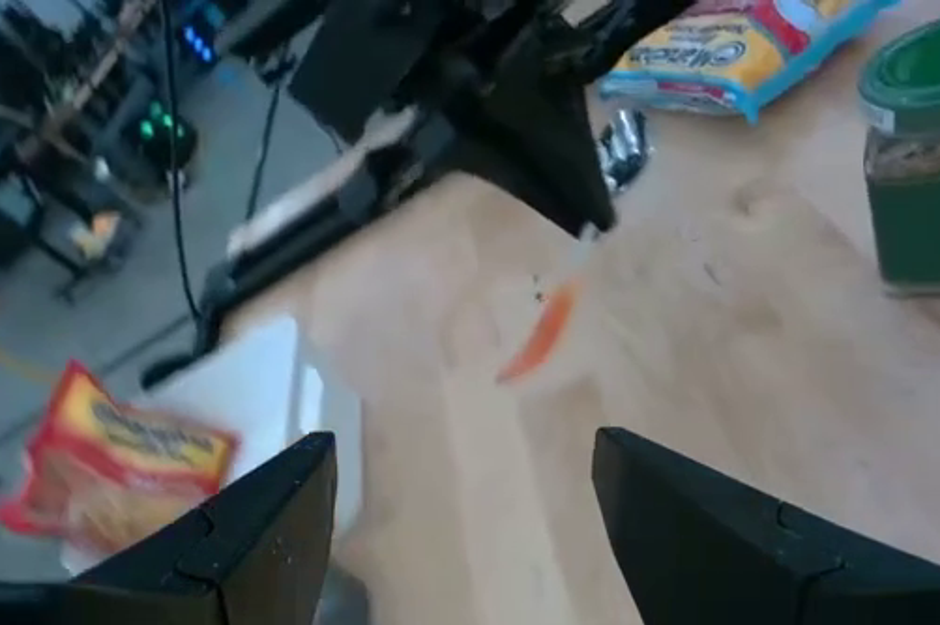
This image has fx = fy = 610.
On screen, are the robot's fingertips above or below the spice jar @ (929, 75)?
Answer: In the photo, the robot's fingertips are below the spice jar @ (929, 75).
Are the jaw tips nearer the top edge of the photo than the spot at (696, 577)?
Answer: Yes.
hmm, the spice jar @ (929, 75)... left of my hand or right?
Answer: Right, that's it.
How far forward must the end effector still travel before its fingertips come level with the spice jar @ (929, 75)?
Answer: Something like 12.2 centimeters.
